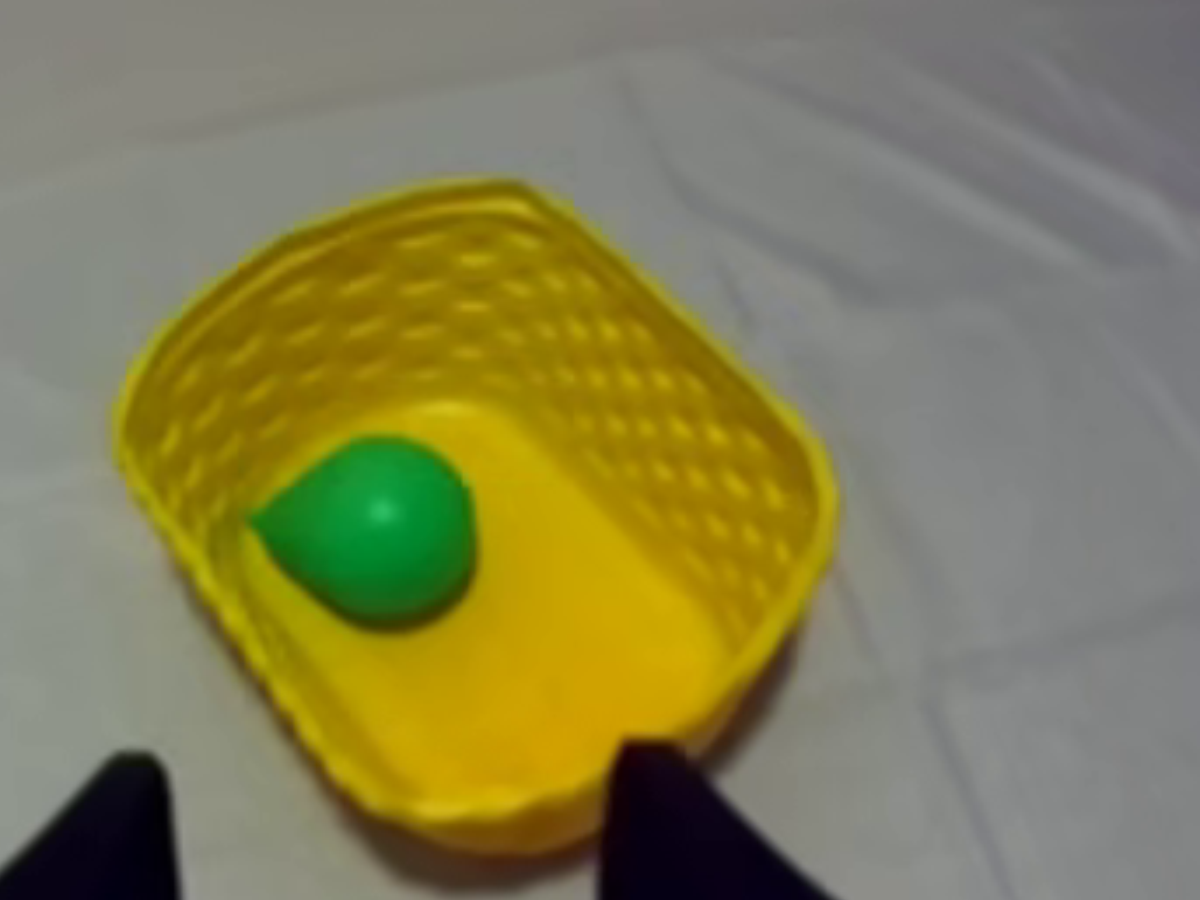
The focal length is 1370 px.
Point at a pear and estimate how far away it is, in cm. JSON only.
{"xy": [369, 534], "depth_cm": 46.6}
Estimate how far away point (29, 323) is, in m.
0.586
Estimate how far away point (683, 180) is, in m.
0.609
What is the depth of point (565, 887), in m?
0.437
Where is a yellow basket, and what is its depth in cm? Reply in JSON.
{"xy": [442, 320], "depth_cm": 51.2}
